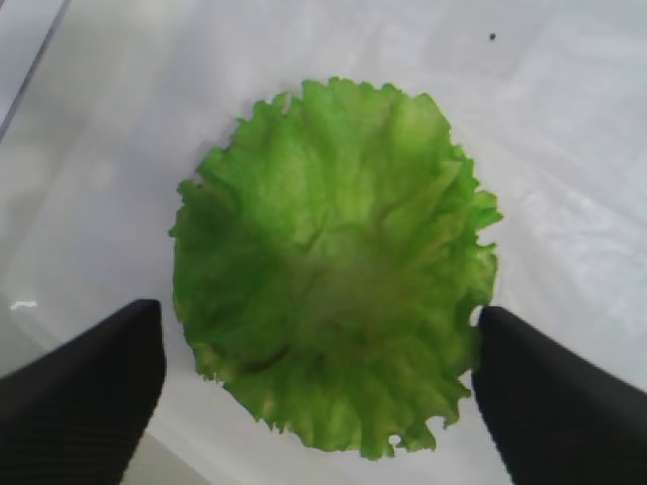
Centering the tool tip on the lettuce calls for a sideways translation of 0.3 centimeters right.
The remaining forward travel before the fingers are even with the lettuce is 3.9 centimeters.
